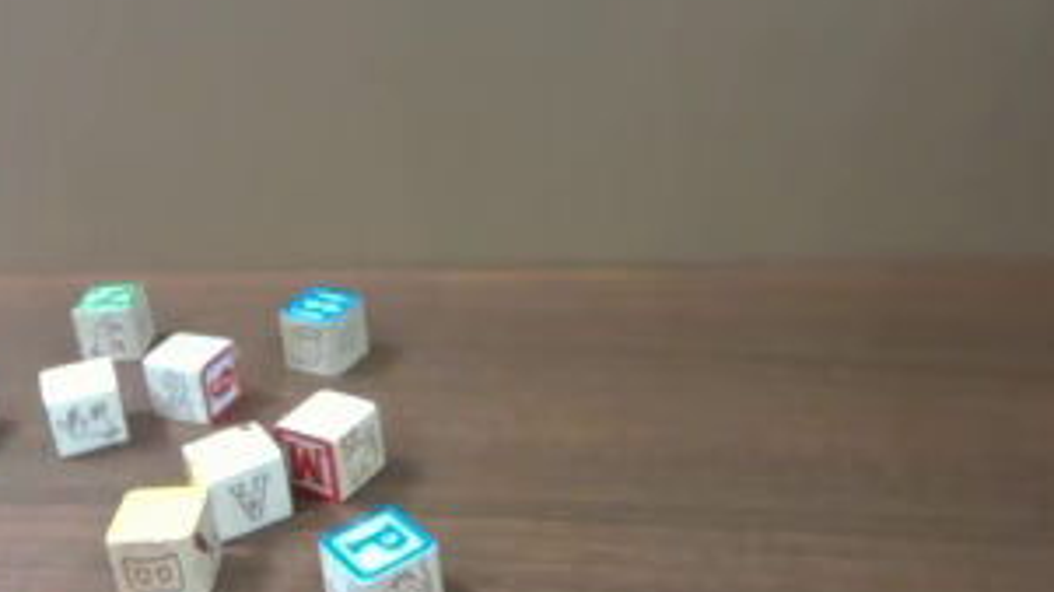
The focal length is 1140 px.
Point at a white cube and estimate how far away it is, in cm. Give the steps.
Position in the image: (239, 471)
Opposite edges: (223, 431), (255, 527)
Apparent span = √((255 - 223)² + (527 - 431)²) = 101 px
Actual span ≈ 3.9 cm
Distance from the camera = focal length · actual span / apparent span = 1140 · 3.9 / 101 = 44.0 cm
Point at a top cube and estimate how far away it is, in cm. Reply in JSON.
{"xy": [323, 317], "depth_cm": 53.2}
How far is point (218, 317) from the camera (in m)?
0.609
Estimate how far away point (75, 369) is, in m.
0.497
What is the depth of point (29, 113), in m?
0.641
